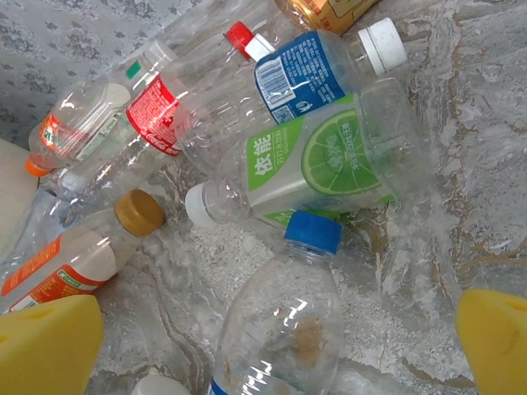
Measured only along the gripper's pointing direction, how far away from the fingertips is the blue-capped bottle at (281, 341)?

Approximately 5.4 centimeters.

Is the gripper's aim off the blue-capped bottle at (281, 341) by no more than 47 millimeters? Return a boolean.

False

